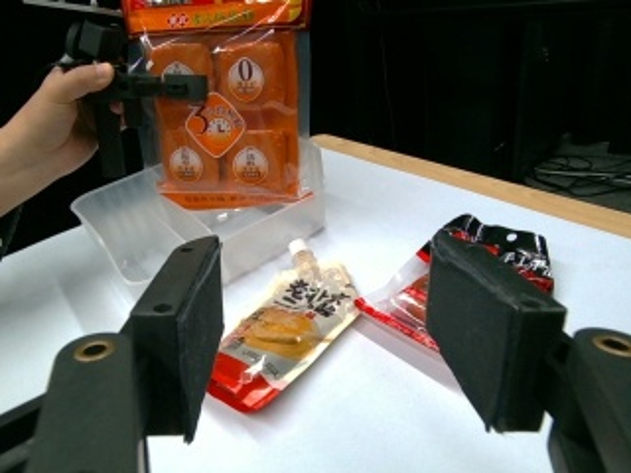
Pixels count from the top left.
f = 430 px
Input: Using depth, how far is the spouted pouch at (290, 326) from the point at (119, 239) in mm?
Output: 243
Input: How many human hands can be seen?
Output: There is one human hand in view.
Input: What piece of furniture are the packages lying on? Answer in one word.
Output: Table
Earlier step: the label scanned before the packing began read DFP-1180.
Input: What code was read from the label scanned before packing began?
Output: It was DFP-1180.
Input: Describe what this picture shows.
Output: A hand uses a black gripping tool to hold an orange package by a clear plastic bin, while a spouted pouch and a red and black packet lie nearby on a white surface, with black gripper jaws in the foreground.
